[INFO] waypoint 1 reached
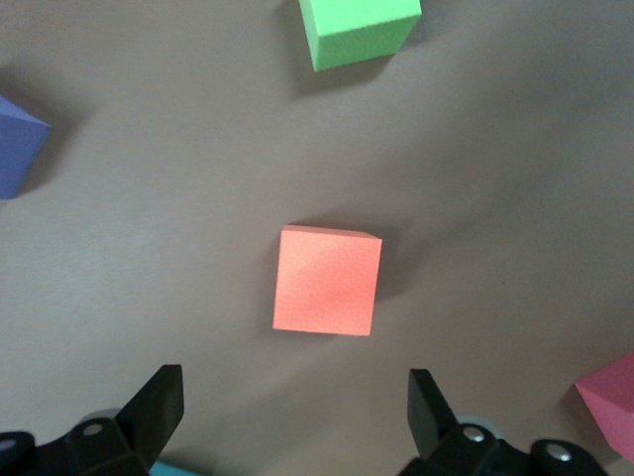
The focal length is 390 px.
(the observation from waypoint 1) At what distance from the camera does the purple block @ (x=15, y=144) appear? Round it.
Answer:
24 centimeters, roughly.
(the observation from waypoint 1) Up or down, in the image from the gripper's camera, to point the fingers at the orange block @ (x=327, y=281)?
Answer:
Up, toward the orange block @ (x=327, y=281).
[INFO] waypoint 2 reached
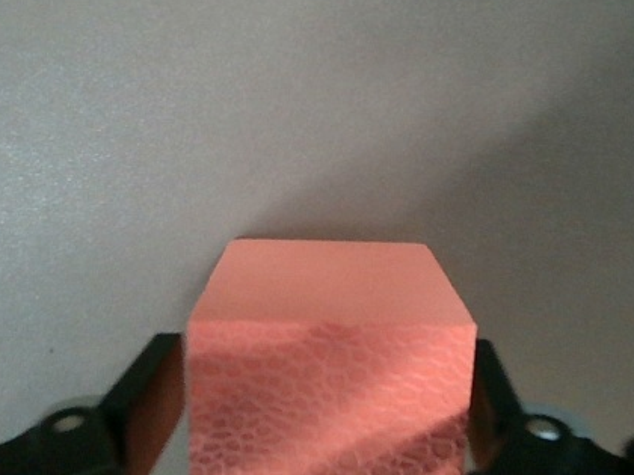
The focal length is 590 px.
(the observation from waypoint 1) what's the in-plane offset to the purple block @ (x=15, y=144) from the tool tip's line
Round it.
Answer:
Shift it 19 centimeters to the left and 12 centimeters up.
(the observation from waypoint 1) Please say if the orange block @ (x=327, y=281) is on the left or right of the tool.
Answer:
Right, that's it.
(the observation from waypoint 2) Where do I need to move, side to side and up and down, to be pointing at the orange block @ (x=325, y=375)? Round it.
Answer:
You'd go 0 centimeters to the right and 2 centimeters up.
